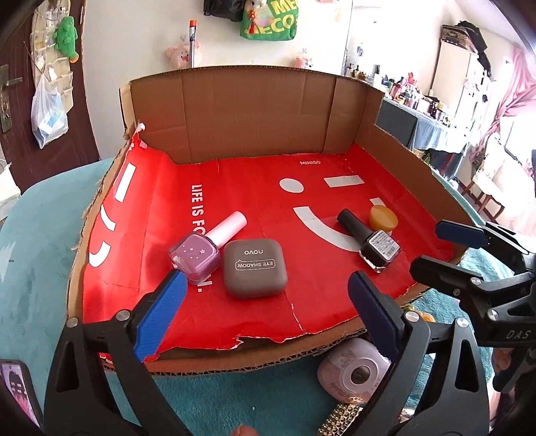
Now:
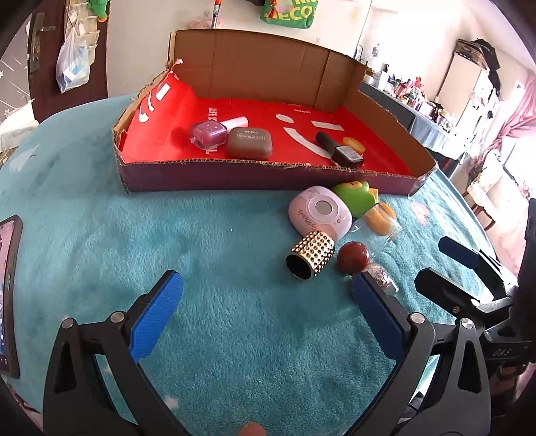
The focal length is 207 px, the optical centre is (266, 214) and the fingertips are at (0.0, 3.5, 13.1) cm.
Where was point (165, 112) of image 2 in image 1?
[132, 219]
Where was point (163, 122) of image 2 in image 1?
[131, 245]
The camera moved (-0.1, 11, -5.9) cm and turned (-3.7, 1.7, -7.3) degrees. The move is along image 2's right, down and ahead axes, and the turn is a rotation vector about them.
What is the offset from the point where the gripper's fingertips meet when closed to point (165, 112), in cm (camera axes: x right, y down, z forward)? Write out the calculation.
Same point in image 1: (132, 219)
Lens distortion: too large to triangulate
Depth by eye ~ 21.8 cm
Right of the camera ~ -12.8 cm
Down from the camera ~ -13.0 cm
From the fingertips = (right, down, depth) - fingertips = (-12.8, -13.0, 21.8) - (0.0, 3.5, 13.1) = (-12.8, -16.5, 8.7) cm
If I closed now, would that point be between the fingertips? no
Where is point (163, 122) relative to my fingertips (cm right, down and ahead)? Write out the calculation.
Same point in image 1: (131, 245)
Lens distortion: too large to triangulate
Depth by eye ~ 20.5 cm
Right of the camera ~ -12.1 cm
Down from the camera ~ -10.7 cm
From the fingertips = (right, down, depth) - fingertips = (-12.1, -10.7, 20.5) - (0.0, 3.5, 13.1) = (-12.1, -14.2, 7.4) cm
If I closed now, would that point be between the fingertips? no
